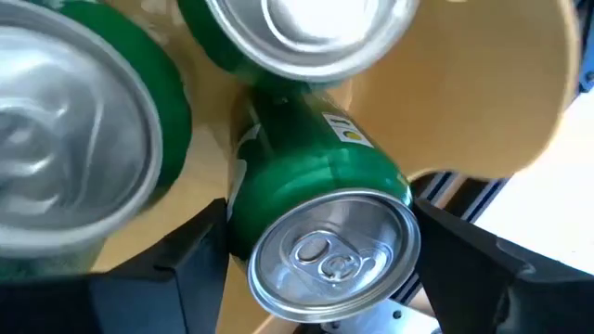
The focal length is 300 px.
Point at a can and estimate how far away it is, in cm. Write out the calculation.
Location: (325, 236)
Edges: (229, 204), (412, 214)
Span in the image = √((412 - 229)² + (214 - 204)²) = 183 px
True span ≈ 5.5 cm
Depth = focal length · true span / span in the image = 300 · 5.5 / 183 = 9.0 cm
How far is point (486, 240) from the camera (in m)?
0.075
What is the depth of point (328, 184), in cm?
8.3
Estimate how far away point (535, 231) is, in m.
0.314
